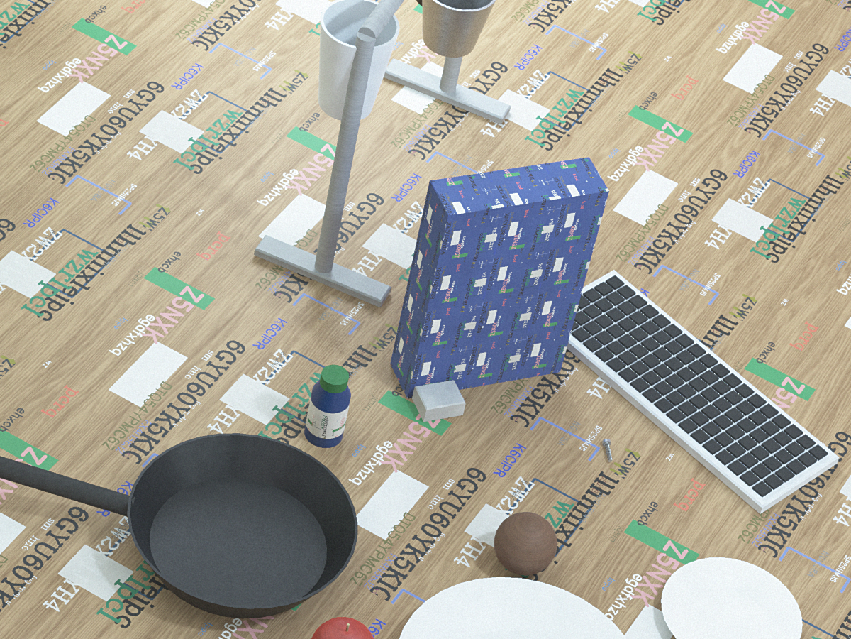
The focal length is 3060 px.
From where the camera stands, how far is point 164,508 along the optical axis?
3.217 m

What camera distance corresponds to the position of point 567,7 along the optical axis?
393.1 cm

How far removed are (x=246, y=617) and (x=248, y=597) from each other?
1.10 inches

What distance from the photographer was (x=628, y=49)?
389.0cm

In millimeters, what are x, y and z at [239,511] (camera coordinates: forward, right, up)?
(3231, -196, -202)

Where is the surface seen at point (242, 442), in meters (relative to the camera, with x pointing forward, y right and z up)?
(3.254, -0.194, -0.131)

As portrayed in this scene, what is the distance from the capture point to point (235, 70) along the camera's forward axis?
12.269 ft

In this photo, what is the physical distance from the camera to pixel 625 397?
3442mm

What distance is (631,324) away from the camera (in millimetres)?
3509

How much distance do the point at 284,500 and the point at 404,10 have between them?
86.1 centimetres

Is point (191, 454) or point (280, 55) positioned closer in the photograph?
point (191, 454)

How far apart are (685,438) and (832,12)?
0.850 metres

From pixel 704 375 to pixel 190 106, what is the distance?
70.9cm

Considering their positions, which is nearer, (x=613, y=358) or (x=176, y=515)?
(x=176, y=515)

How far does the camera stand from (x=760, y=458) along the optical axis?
339.0cm

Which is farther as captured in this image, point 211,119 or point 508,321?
point 211,119

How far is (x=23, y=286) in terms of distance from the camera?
11.224ft
